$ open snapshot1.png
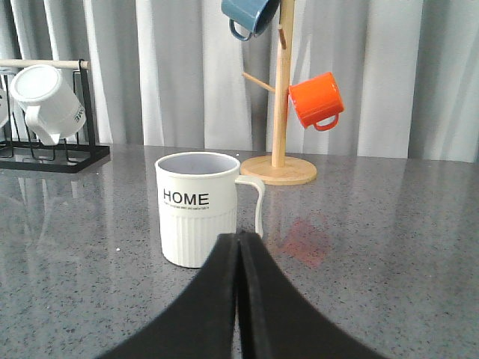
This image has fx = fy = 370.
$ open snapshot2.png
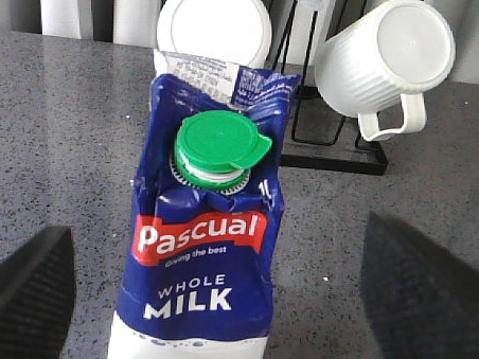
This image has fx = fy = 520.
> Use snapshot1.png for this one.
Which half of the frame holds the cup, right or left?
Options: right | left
left
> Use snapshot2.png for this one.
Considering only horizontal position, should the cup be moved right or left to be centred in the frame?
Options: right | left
left
